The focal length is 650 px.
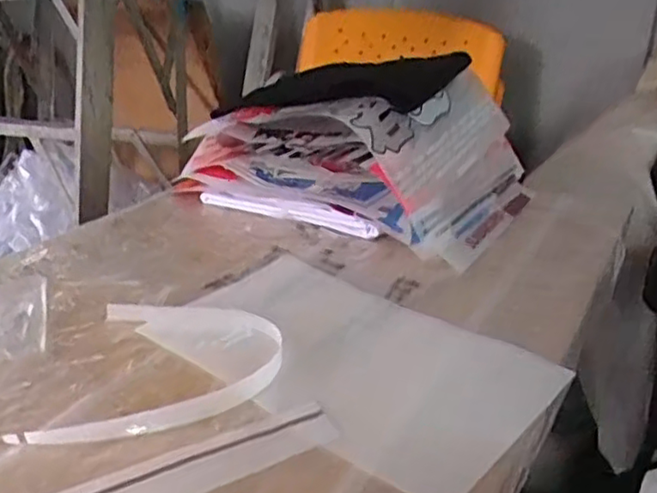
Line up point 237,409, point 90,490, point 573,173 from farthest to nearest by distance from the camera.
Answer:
point 573,173, point 237,409, point 90,490

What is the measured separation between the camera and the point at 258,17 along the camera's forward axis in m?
1.578

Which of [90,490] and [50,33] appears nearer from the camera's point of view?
[90,490]

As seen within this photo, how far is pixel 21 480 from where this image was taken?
0.405m

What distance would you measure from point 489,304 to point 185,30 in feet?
4.040

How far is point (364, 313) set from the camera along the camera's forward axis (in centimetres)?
59.8

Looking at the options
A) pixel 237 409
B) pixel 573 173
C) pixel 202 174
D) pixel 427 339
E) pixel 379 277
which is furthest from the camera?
pixel 573 173

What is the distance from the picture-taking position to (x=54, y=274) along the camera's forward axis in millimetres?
635

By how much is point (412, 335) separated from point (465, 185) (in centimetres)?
26.5

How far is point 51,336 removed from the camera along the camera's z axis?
0.560 metres

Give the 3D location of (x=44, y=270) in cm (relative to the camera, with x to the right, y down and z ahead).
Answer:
(-27.8, 2.3, 64.1)

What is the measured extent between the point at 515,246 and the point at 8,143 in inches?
52.13

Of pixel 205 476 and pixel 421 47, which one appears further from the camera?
pixel 421 47

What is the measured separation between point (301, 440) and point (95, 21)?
1.192 metres

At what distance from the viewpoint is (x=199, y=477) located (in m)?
0.412

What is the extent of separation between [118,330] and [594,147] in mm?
861

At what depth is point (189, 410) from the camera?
0.454 m

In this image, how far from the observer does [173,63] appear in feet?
4.890

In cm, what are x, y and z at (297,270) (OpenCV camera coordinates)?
(-3.2, 2.4, 66.9)

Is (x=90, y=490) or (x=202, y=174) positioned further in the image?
(x=202, y=174)

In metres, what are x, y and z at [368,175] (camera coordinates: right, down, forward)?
(0.044, -0.078, 0.722)

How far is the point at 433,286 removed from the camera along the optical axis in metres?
0.648

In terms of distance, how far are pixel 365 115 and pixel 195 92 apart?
1.094 metres
